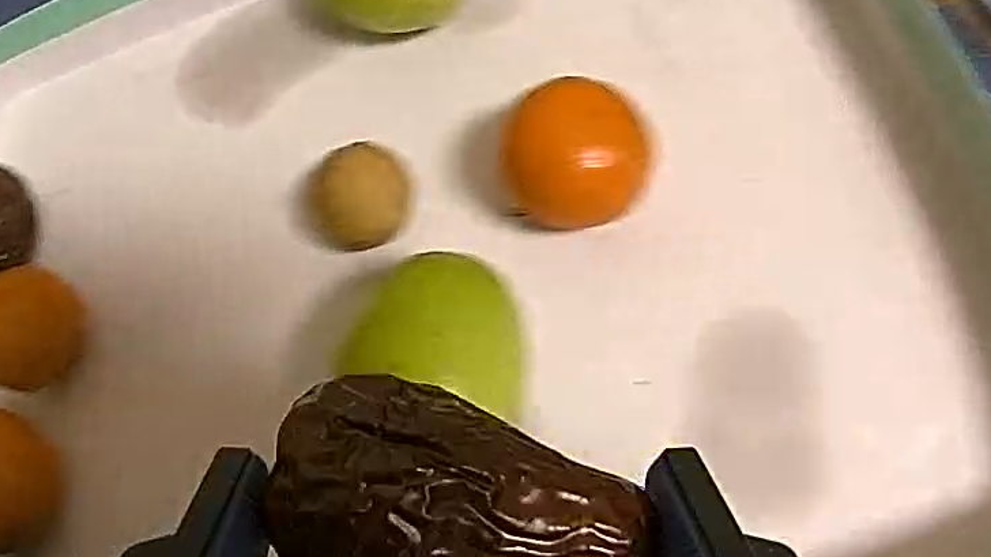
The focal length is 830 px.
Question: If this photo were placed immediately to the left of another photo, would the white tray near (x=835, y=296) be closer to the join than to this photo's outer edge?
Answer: yes

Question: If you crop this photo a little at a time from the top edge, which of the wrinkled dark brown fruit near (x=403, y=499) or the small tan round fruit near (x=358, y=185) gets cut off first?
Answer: the small tan round fruit

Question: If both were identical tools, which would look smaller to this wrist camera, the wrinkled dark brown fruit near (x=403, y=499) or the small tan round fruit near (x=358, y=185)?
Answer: the small tan round fruit

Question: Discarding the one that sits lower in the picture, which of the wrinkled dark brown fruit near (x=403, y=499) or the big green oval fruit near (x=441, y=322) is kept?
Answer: the big green oval fruit

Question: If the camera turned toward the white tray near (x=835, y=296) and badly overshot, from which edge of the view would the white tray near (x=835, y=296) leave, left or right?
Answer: left

